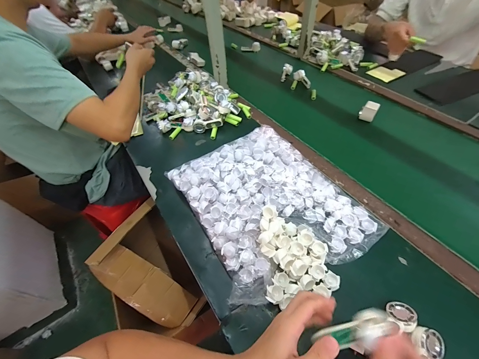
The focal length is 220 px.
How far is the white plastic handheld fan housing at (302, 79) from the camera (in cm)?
85.8
